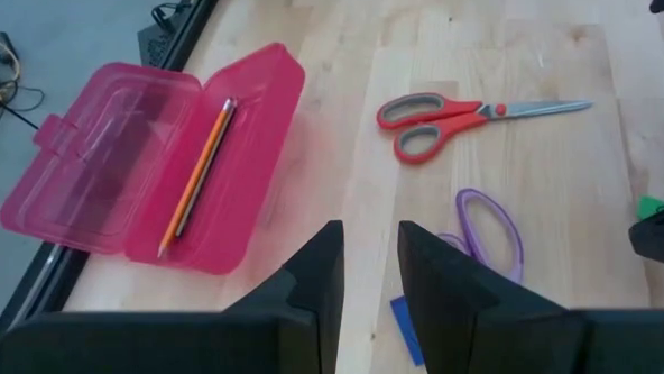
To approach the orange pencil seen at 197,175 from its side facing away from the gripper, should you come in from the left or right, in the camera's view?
Left.
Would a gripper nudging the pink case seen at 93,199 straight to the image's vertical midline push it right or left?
Right.
